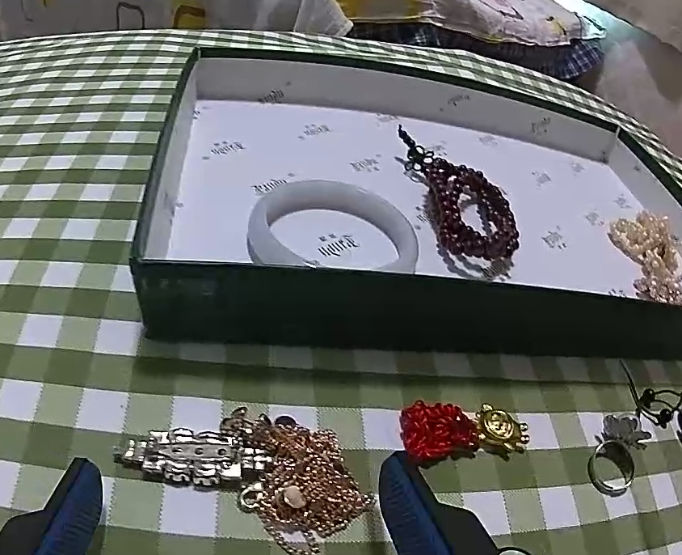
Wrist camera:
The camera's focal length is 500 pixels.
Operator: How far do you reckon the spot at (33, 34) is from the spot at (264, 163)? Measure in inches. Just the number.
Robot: 48.7
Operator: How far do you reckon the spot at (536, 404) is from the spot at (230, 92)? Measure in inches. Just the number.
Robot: 10.0
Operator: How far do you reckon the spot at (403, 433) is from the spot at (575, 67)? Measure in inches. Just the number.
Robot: 63.7
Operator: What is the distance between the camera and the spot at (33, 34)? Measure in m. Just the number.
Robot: 1.024
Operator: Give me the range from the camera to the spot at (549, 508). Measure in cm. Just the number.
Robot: 13.8
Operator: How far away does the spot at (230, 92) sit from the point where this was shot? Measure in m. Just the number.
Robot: 0.301
